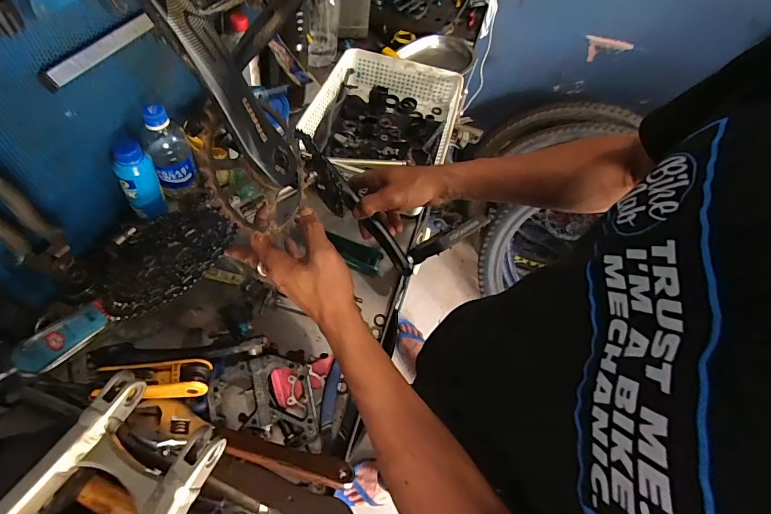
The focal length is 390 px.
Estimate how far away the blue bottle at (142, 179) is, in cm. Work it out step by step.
Edges: (120, 138), (157, 218)
Physical size ≈ 12.5 cm
Size in pixels = √((157 - 120)² + (218 - 138)²) = 88 px
Distance from the camera = focal length × physical size / size in pixels = 390 × 12.5 / 88 = 55.4 cm
